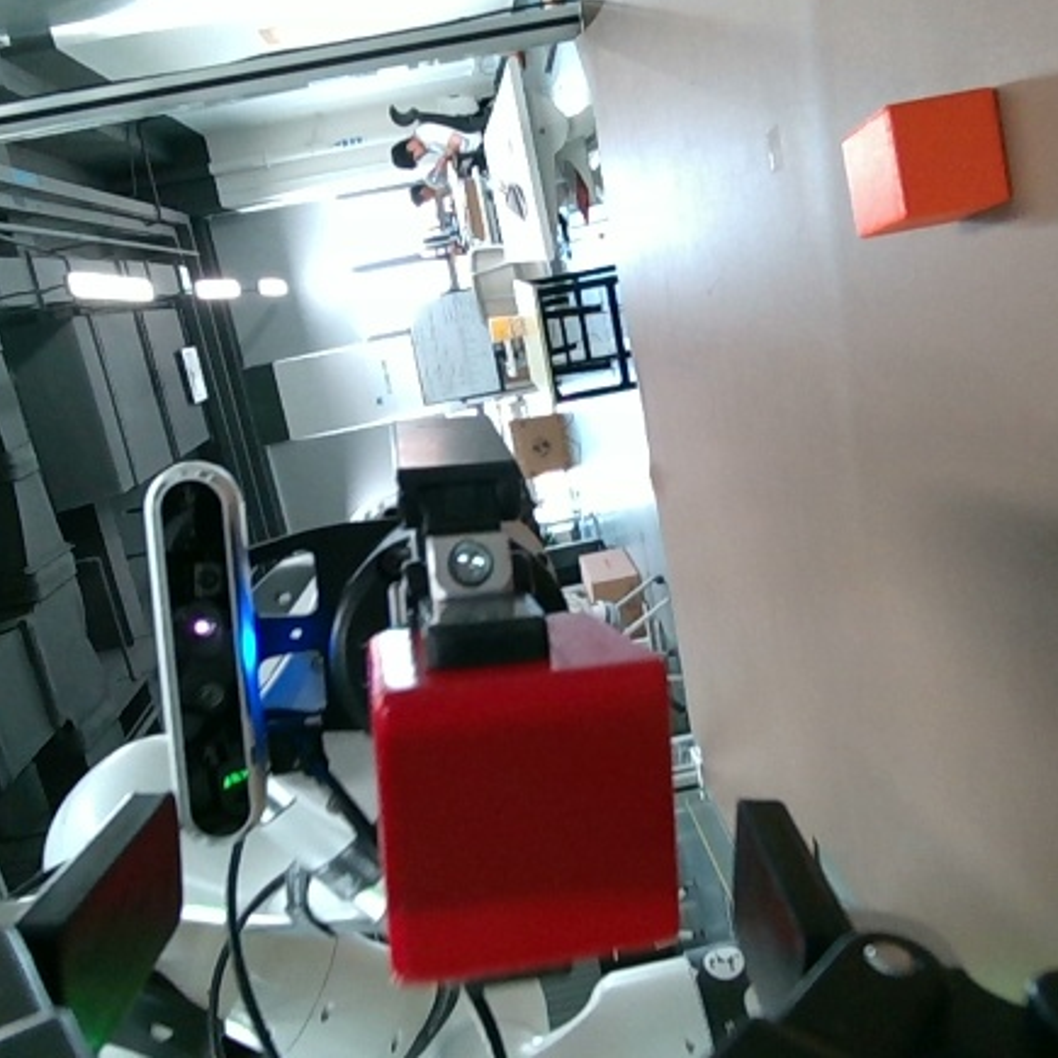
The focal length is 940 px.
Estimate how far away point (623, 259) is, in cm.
129.5
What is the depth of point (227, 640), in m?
0.235
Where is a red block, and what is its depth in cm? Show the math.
Location: (526, 789)
Opposite edges: (516, 667), (538, 968)
Size in the image = √((538 − 516)² + (968 − 667)²) = 302 px
Real size ≈ 5.3 cm
Depth = focal length × real size ÷ size in the image = 940 × 5.3 ÷ 302 = 16.5 cm
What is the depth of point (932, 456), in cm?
51.1
